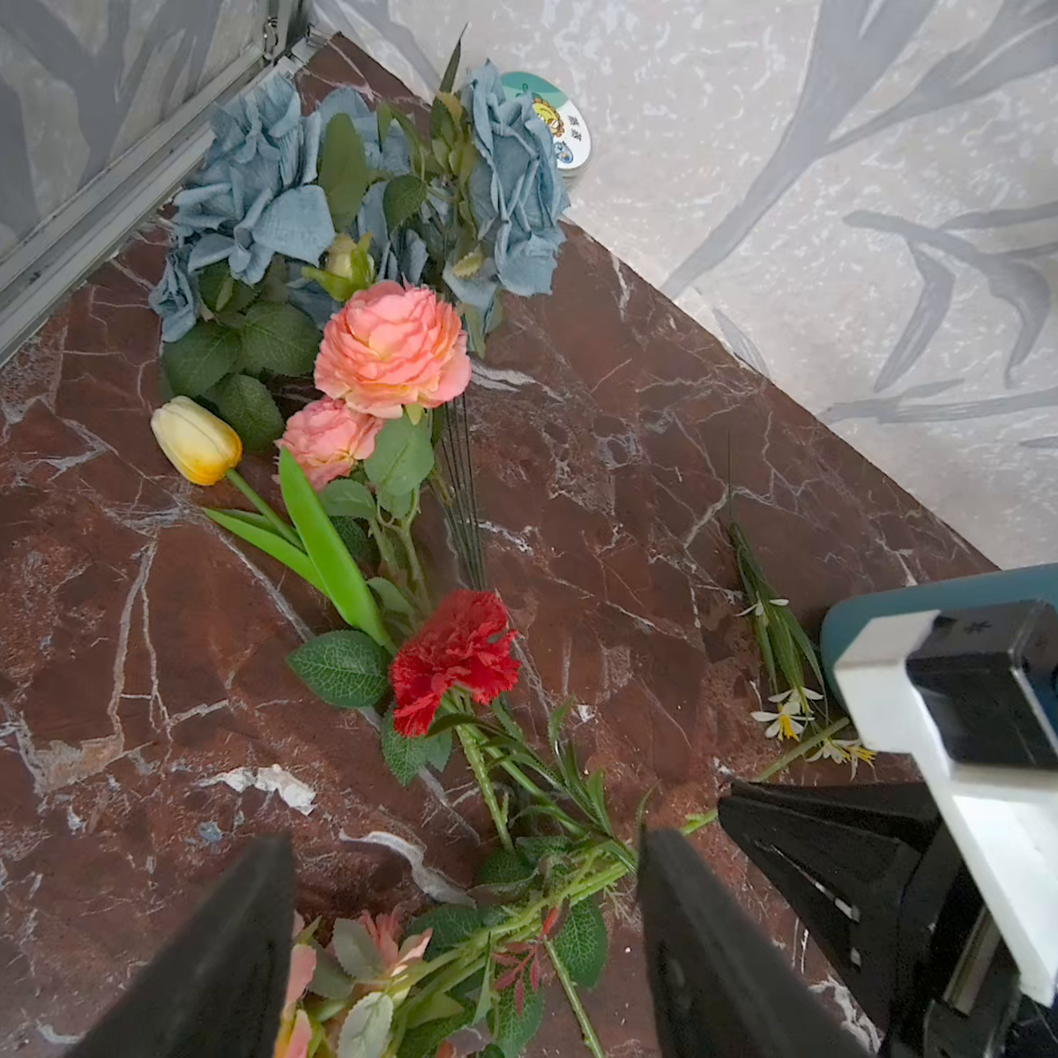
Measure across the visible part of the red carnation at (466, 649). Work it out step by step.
True span: about 6.0 cm
Edge pixels: (393, 685), (510, 628)
Span in the image = sqrt((510 - 393)^2 + (685 - 628)^2) = 130 px
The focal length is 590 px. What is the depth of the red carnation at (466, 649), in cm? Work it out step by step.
Distance from the camera = focal length * true span / span in the image = 590 * 6.0 / 130 = 27.2 cm
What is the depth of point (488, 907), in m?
0.300
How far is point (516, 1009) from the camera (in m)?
0.281
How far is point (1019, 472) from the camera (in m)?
0.572
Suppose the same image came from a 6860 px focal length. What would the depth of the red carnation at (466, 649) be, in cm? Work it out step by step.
Distance from the camera = focal length * true span / span in the image = 6860 * 6.0 / 130 = 316.6 cm
